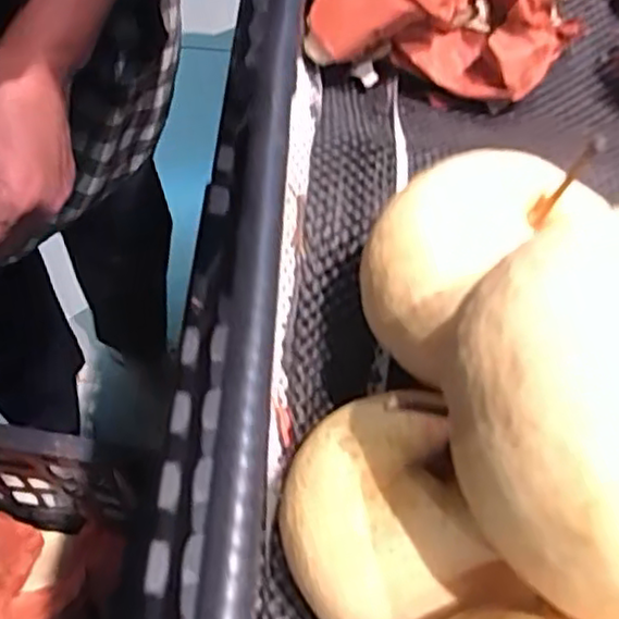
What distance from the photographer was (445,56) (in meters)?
0.394

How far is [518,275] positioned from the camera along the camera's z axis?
0.179 meters

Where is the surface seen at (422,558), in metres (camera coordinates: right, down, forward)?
(0.031, 0.070, 0.228)

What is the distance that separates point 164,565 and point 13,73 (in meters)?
0.247

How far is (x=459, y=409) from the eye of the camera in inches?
7.38

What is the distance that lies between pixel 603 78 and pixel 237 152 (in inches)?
9.21

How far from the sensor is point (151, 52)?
603 mm

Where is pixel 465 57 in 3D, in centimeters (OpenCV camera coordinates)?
(8.4, -14.1, 39.1)

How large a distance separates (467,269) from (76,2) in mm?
255

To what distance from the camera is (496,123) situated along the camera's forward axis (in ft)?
1.285

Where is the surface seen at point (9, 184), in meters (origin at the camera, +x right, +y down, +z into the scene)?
(-0.153, -0.065, 0.348)

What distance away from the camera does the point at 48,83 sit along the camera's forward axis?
35.6 cm

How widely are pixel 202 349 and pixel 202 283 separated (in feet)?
0.102

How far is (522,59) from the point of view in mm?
368

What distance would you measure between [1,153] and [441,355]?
24.0 centimetres

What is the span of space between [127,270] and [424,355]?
0.638 metres

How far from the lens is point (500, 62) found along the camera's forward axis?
1.199ft

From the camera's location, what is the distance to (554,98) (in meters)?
0.412
